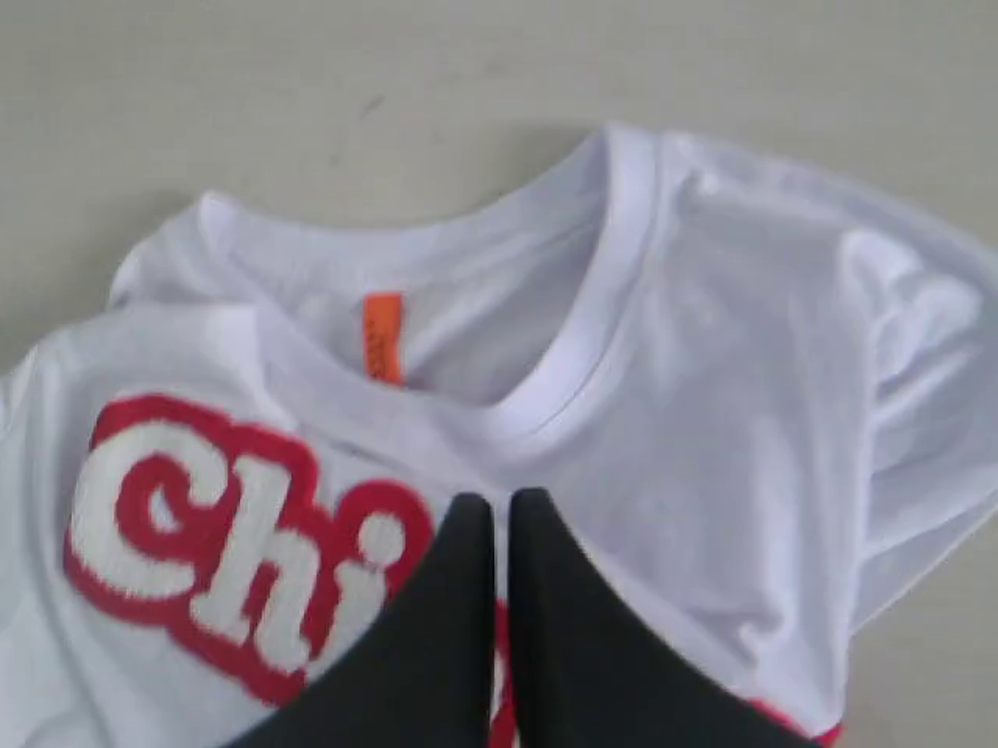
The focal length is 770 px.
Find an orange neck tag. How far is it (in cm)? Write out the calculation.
Position in the image: (382, 307)
Opposite edges: (383, 293), (383, 381)
Apparent size = 381 - 293 = 88 px
Physical size ≈ 3.3 cm
Depth = focal length * physical size / apparent size = 770 * 3.3 / 88 = 28.9 cm
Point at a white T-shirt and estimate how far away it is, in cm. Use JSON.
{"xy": [729, 349], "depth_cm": 25.3}
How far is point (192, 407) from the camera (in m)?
0.292
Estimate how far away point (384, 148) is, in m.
0.296
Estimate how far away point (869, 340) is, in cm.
24.1
